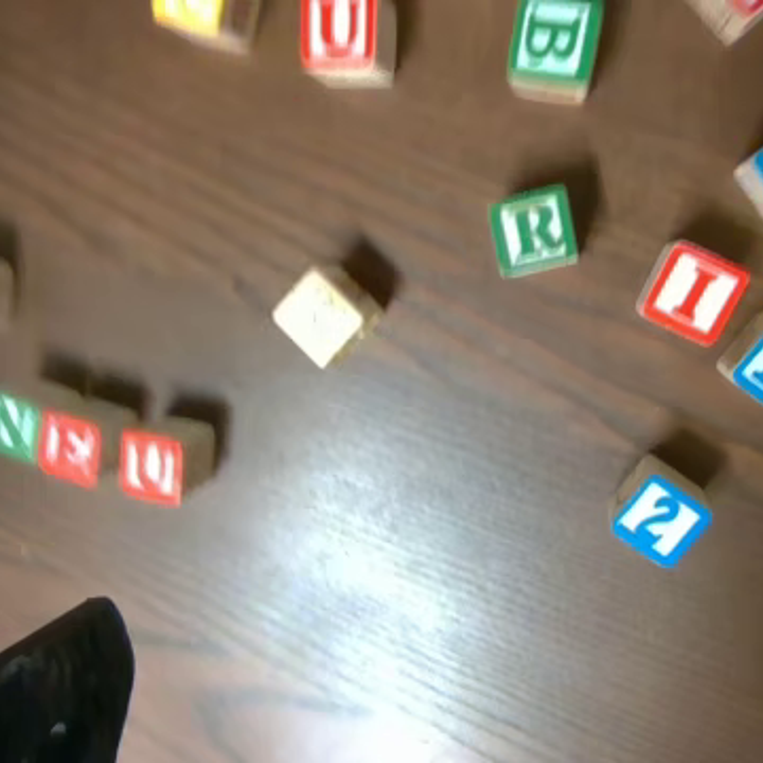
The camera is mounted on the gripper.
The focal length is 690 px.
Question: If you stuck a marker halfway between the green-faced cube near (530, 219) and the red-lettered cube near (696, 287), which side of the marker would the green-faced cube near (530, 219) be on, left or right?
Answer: left

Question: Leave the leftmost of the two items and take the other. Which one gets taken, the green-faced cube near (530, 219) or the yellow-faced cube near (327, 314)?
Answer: the green-faced cube

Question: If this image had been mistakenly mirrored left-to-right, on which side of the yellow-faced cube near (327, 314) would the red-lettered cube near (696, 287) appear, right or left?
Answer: left

